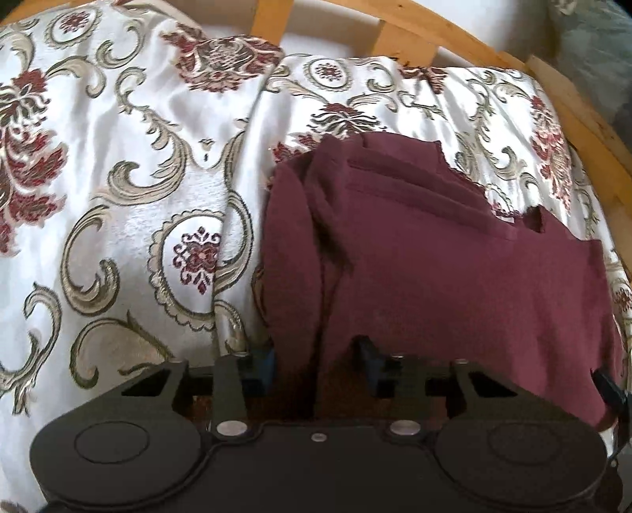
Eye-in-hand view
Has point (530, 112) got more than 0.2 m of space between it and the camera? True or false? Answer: true
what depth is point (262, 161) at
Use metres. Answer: approx. 0.208 m
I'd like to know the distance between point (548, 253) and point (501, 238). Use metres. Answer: approx. 0.086 m
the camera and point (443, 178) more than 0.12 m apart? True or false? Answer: true
